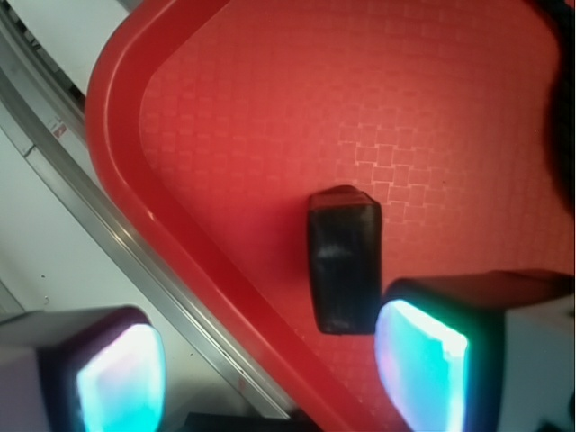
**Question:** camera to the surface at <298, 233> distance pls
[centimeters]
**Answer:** Roughly 14.6 centimetres from the viewpoint.

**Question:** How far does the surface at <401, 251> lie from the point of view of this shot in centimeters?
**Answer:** Its depth is about 14.5 centimetres.

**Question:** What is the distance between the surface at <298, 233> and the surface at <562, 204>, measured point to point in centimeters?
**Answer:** Best guess: 14.0 centimetres.

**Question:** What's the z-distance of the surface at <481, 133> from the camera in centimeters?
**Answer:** Close to 13.9 centimetres.

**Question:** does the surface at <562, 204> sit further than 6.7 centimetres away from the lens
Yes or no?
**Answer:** yes

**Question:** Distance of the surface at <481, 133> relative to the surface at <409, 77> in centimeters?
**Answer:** approx 4.5 centimetres

